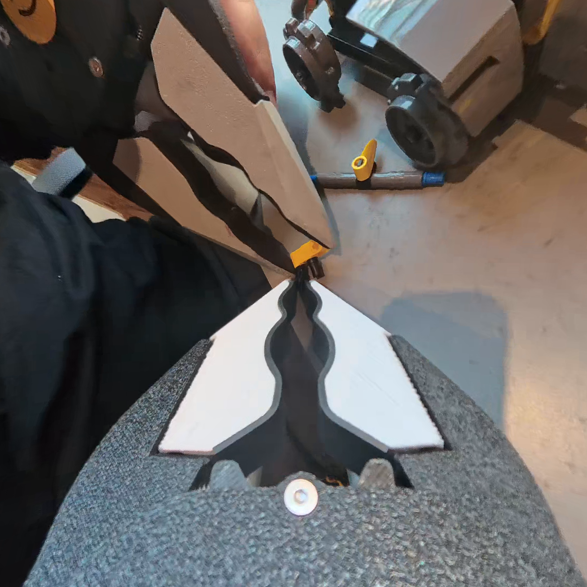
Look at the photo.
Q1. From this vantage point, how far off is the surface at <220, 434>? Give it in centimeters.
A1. 6.5 cm

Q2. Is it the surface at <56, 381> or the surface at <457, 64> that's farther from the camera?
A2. the surface at <56, 381>

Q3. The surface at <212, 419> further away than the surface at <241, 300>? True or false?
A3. false

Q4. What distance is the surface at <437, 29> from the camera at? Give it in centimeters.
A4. 8.5 cm

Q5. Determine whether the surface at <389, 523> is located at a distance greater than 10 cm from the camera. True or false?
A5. false

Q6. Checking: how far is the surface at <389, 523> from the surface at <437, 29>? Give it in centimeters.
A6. 12.2 cm

